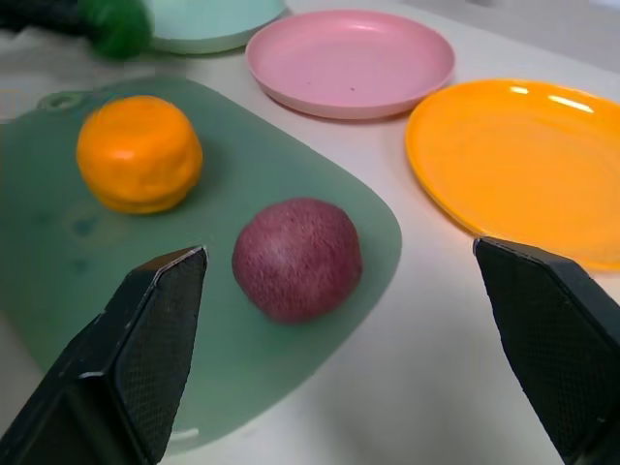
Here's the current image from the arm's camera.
What is the Euclidean distance between the spot at <167, 134> and the maroon ball at <297, 258>, in mm? Just the number. Answer: 116
If I'm looking through this camera, how far away is the maroon ball at <297, 258>, in mm? Just the number. Answer: 168
Need depth of the spot at <467, 160> from the camera. (in mm) Just the number. Answer: 291
